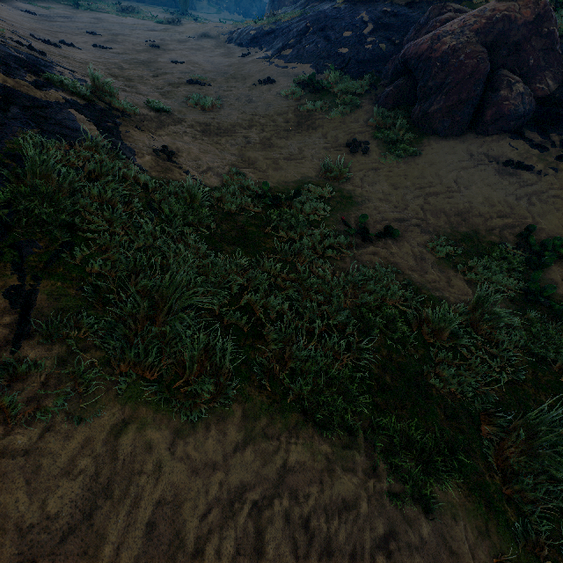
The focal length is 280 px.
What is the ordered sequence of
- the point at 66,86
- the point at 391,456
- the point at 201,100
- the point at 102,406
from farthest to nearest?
1. the point at 201,100
2. the point at 66,86
3. the point at 391,456
4. the point at 102,406

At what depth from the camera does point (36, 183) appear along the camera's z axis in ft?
7.44

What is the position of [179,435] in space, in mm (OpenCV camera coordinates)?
(-592, 895, 1641)

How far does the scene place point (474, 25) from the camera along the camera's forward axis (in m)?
6.75

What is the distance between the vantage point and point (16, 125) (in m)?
2.87

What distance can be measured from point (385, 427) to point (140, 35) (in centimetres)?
2230

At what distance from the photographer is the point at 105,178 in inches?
116

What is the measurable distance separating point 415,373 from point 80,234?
3.19 m

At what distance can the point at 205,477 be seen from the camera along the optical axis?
155cm

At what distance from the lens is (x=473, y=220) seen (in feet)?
16.8

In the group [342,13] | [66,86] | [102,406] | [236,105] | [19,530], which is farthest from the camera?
[342,13]

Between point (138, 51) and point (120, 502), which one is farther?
point (138, 51)

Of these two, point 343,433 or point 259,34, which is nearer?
point 343,433

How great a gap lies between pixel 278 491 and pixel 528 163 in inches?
316

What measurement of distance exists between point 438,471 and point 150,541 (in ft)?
6.18

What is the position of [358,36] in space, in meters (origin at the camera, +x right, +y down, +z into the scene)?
(3.00, -9.55, 10.97)

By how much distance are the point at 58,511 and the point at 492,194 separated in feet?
24.0

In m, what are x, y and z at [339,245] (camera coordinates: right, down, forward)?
(0.83, -0.52, 4.07)

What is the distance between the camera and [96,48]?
11.6 metres

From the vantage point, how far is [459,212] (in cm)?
526

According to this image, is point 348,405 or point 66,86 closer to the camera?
point 348,405

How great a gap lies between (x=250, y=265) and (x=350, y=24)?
45.6 ft

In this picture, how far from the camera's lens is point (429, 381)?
2.65 m
